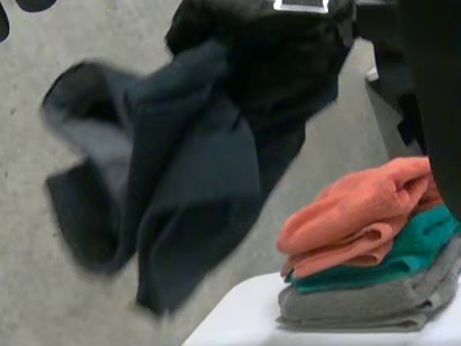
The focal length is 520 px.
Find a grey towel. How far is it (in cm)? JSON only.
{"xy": [397, 305], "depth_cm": 56.2}
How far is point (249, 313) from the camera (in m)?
0.820
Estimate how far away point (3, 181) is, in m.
0.708
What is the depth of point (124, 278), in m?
0.804
